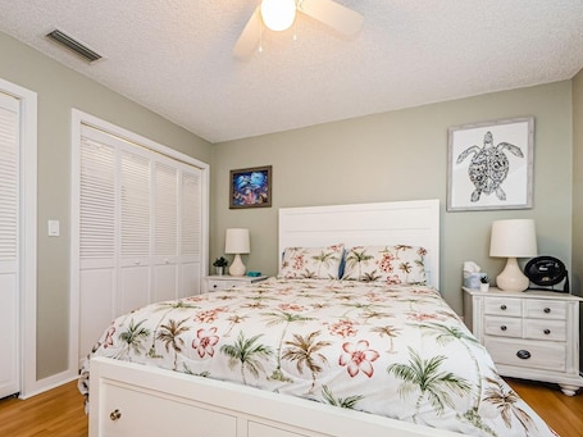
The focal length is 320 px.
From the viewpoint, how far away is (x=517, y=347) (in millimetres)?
2277

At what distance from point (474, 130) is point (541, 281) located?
138cm

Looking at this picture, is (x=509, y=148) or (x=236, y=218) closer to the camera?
(x=509, y=148)

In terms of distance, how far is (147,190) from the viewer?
3086 millimetres

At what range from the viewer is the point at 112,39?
209cm

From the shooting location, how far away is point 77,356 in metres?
2.34

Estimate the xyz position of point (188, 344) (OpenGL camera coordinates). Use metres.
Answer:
(-0.42, -0.51, -1.25)

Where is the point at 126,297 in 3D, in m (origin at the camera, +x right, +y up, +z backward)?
(-1.51, -0.73, -2.80)

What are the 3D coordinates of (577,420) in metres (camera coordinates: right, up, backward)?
(1.64, -1.17, -1.81)

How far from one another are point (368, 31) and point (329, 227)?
5.85ft

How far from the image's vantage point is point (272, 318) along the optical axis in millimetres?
1302

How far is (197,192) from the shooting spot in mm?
3817

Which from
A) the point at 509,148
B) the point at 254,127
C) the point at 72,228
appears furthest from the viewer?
the point at 254,127

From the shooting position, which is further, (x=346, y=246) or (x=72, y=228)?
(x=346, y=246)

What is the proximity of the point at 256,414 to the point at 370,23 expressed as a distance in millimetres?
2171

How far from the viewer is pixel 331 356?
1.05m

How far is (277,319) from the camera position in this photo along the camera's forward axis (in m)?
1.28

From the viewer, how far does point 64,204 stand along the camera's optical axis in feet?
7.57

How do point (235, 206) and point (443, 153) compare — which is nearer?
point (443, 153)

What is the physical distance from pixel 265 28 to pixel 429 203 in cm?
200

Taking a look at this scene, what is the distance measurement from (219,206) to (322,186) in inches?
54.0

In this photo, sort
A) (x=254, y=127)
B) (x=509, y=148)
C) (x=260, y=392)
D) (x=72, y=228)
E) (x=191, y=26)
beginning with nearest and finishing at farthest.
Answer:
(x=260, y=392)
(x=191, y=26)
(x=72, y=228)
(x=509, y=148)
(x=254, y=127)

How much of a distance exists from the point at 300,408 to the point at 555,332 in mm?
2170
